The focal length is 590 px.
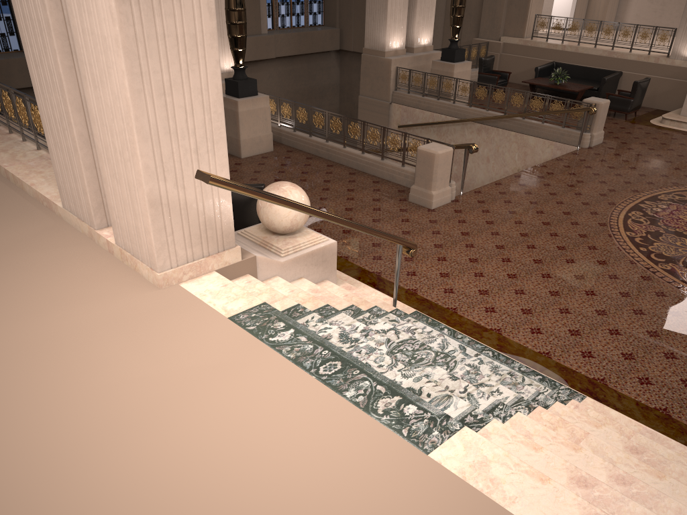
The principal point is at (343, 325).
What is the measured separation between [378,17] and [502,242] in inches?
341

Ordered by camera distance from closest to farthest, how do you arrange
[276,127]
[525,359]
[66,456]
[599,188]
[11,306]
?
1. [66,456]
2. [11,306]
3. [525,359]
4. [599,188]
5. [276,127]

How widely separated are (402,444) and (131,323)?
2.09m

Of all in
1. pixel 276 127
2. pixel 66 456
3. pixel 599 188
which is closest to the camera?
pixel 66 456

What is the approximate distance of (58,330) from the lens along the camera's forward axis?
156 inches

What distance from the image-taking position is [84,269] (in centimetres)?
469

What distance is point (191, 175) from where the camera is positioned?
14.0 feet

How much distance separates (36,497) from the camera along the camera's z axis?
278 centimetres

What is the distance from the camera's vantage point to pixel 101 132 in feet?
13.9

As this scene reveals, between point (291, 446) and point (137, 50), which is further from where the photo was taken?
point (137, 50)

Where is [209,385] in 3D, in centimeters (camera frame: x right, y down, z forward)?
(-79, 36, 350)

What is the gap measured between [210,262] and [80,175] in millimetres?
1331

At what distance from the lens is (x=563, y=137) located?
11510mm

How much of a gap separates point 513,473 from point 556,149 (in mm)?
10237

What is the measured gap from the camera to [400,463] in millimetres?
3013

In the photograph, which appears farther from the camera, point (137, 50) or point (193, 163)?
point (193, 163)

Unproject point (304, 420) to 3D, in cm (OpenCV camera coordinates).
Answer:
(-22, 53, 326)

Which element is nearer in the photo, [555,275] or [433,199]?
[555,275]

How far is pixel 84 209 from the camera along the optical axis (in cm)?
504

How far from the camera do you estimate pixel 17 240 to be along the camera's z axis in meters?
5.12

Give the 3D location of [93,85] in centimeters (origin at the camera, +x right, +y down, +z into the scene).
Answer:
(-171, -164, 403)

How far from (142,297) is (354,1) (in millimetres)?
19176

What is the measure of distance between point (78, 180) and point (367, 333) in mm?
2718
